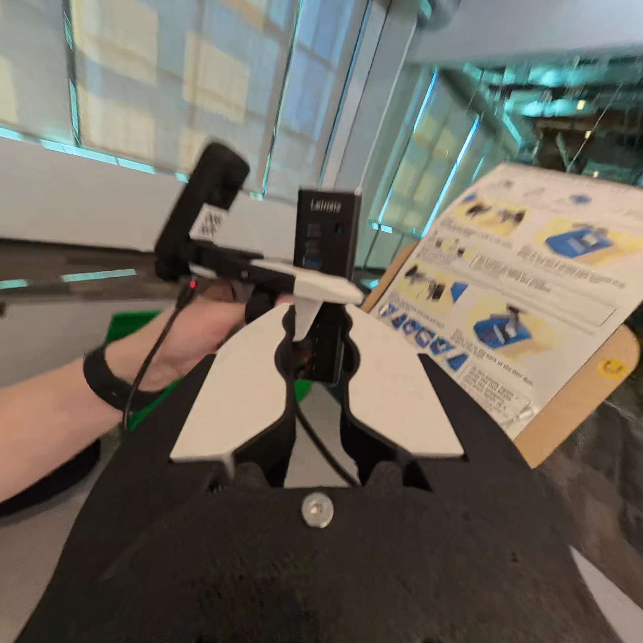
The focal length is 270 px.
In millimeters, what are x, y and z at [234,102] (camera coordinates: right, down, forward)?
(-781, -1970, 2425)

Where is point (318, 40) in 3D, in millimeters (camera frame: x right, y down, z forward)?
(-24, -2684, 2575)

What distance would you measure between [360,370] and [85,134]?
2.923 metres

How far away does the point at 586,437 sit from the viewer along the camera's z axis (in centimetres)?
212.5

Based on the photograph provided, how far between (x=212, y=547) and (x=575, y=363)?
43.0 cm

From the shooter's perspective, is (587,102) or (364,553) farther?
(587,102)

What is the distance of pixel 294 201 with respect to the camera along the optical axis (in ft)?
10.784

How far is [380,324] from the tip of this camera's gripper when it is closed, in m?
0.043

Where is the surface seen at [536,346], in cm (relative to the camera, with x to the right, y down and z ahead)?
(28.1, 3.3, 35.2)

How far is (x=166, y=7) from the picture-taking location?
1.901 meters

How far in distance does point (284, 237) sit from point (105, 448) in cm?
328.6

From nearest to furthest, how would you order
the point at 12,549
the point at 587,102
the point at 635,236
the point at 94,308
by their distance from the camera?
the point at 12,549
the point at 635,236
the point at 94,308
the point at 587,102

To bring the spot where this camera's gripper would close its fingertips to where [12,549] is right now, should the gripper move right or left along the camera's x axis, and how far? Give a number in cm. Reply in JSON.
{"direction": "left", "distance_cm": 28.3}

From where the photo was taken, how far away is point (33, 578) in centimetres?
23.8

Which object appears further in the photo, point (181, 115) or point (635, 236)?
point (181, 115)

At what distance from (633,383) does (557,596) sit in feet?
18.485

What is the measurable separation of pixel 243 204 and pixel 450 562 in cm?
322.2

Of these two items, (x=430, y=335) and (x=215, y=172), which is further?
(x=430, y=335)

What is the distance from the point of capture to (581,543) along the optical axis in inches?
50.44

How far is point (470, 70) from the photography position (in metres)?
2.964

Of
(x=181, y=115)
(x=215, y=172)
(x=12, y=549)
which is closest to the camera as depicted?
(x=215, y=172)

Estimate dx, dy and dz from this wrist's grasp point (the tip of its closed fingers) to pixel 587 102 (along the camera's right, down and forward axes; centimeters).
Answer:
(292.5, -239.8, 282.3)

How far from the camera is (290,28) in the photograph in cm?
239.5

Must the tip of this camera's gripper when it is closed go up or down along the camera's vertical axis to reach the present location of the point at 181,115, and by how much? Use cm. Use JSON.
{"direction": "up", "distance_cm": 170.9}

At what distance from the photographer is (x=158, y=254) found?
23.2cm

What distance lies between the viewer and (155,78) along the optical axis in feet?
6.722

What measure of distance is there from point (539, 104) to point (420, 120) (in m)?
1.373
